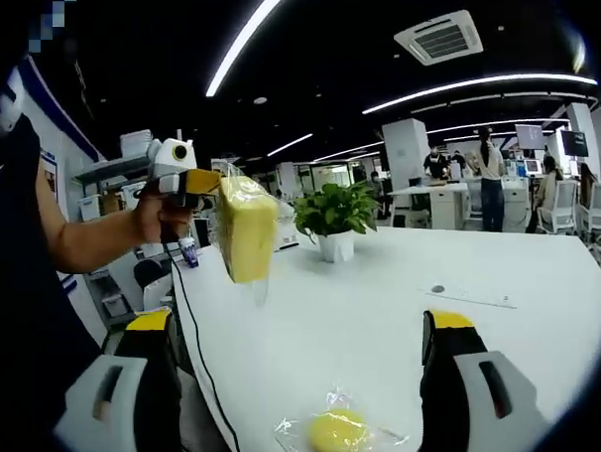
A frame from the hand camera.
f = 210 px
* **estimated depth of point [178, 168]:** 27 cm
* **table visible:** yes
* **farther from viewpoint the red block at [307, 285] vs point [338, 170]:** can't see any red block
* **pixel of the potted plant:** [335, 219]
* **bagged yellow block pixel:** [245, 226]
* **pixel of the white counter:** [378, 286]
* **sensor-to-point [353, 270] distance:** 77 cm
